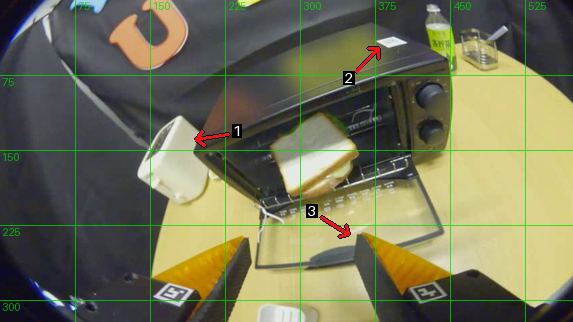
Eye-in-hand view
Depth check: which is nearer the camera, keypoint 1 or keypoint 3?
Keypoint 3 is closest.
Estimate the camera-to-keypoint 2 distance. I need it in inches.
That's 8.5 inches.
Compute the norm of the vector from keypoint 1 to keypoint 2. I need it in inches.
About 19.9 inches, straight-line.
